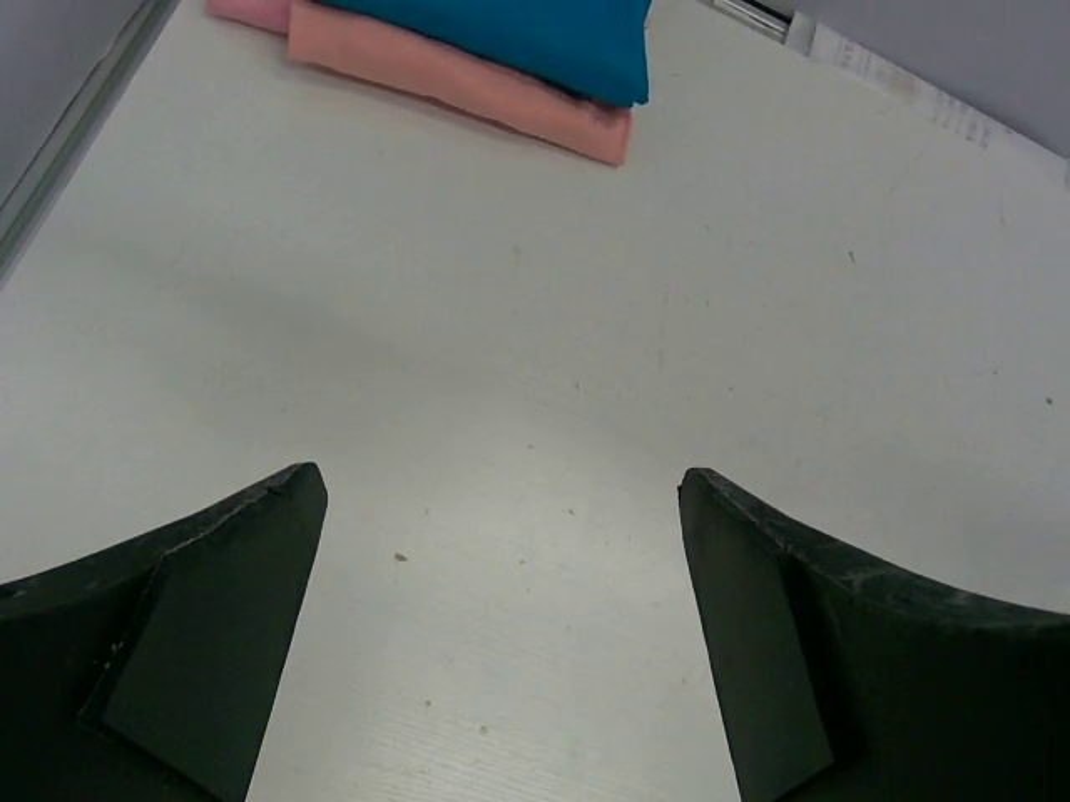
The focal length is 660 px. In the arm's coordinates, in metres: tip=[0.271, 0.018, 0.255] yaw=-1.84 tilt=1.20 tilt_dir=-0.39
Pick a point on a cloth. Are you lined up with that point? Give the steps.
Cloth: at (365, 49)
Going straight down, the gripper lands at: (394, 555)
Offset right in the image: about -0.040 m
Offset up in the image: about 0.300 m
Image right, in the arm's axes = (cos(yaw), sin(yaw)) = (cos(-1.84), sin(-1.84)) = (-0.266, -0.964)
Image up, in the arm's axes = (-sin(yaw), cos(yaw)) = (0.964, -0.266)
Move = offset right * image right + offset up * image up = -0.040 * (-0.266, -0.964) + 0.300 * (0.964, -0.266) = (0.300, -0.041) m
Target = tip + move = (0.271, 0.018) + (0.300, -0.041) = (0.571, -0.023) m
Length of the move = sqrt(0.300^2 + (-0.041)^2) = 0.303 m
Lined up (within 0.02 m)? 0.303 >= 0.02, so no
